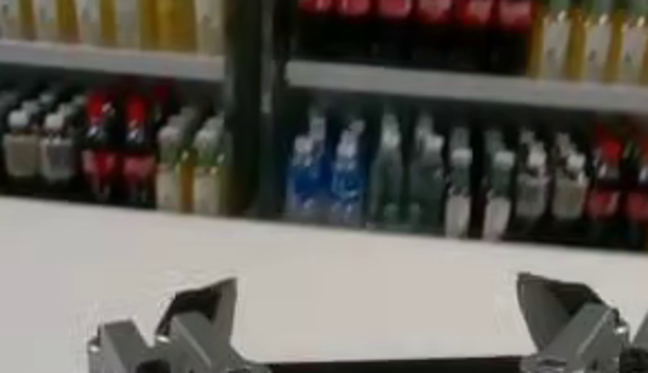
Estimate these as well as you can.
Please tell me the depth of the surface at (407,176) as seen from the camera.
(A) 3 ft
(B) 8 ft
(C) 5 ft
C
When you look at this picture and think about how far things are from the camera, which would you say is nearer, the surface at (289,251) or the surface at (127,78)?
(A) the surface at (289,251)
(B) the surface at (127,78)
A
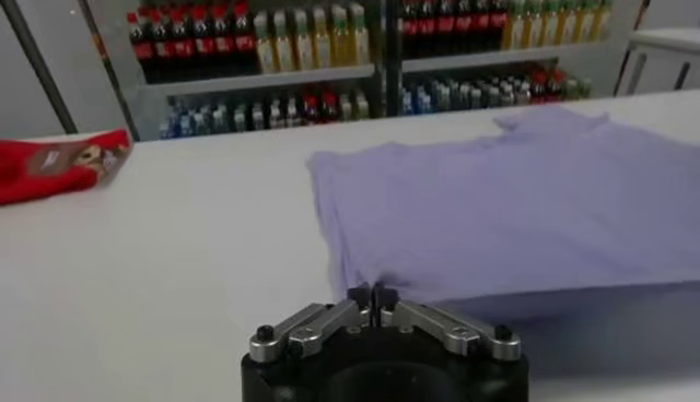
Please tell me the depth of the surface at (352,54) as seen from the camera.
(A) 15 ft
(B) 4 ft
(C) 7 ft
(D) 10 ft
B
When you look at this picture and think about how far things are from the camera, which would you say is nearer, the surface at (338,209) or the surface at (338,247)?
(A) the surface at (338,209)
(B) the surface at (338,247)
B
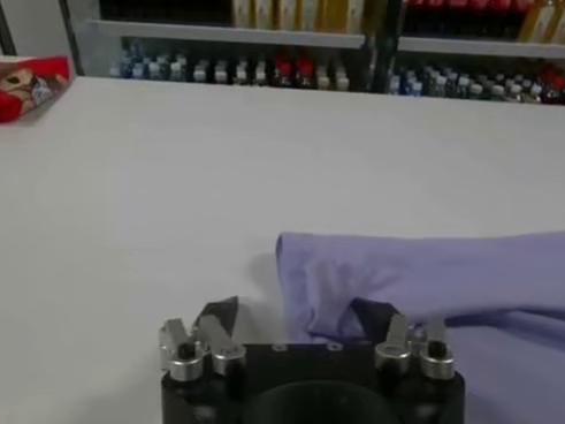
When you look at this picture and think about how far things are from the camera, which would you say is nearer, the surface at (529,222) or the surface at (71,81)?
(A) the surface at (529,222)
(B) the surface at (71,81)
A
